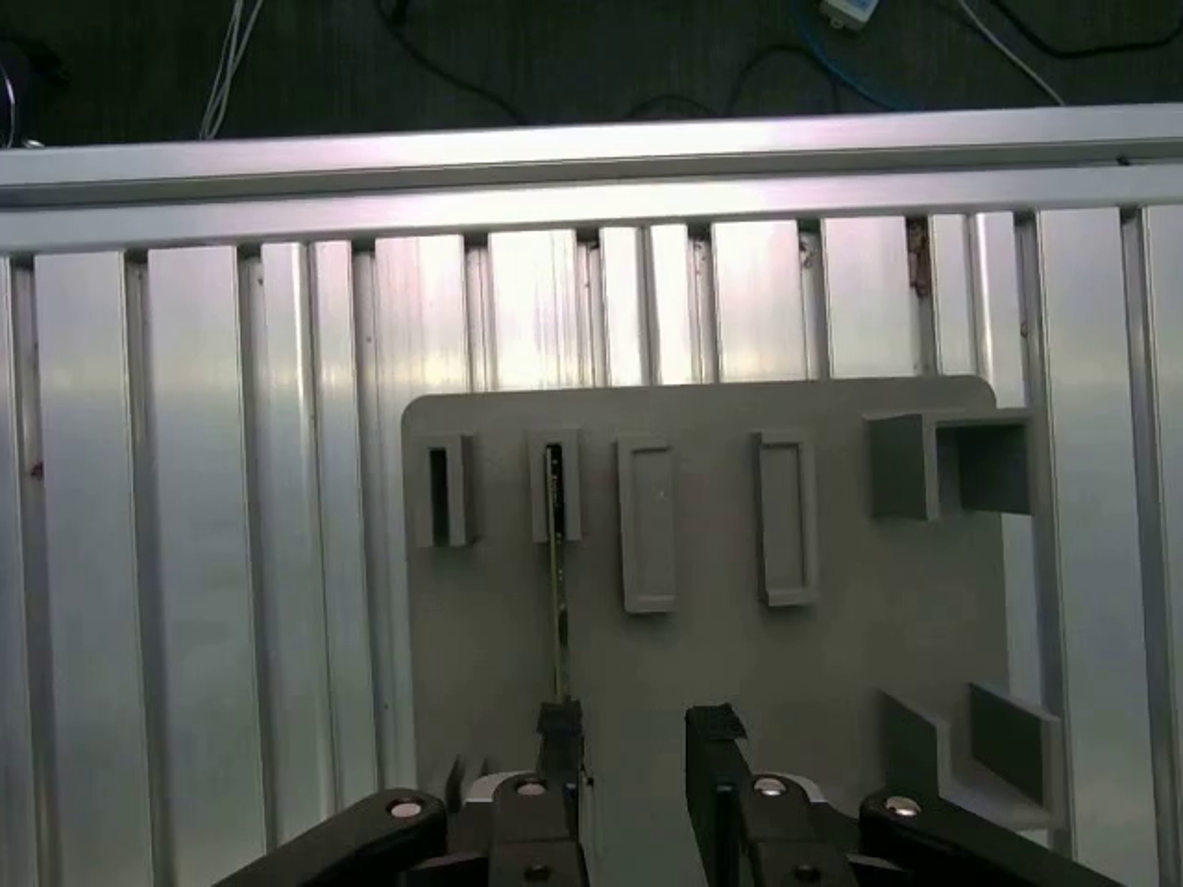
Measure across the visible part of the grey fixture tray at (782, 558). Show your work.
True size ≈ 20.5 cm
Opposite edges: (413, 645), (1004, 620)
Size in pixels = sqrt((1004 - 413)^2 + (645 - 620)^2) = 592 px
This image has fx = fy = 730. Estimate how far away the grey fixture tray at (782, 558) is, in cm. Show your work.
Distance = focal length * true size / size in pixels = 730 * 20.5 / 592 = 25.3 cm
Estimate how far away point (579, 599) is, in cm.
24.8
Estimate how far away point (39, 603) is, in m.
0.255
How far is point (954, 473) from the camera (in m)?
0.255
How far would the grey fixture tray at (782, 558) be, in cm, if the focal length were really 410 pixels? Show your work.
Distance = focal length * true size / size in pixels = 410 * 20.5 / 592 = 14.2 cm
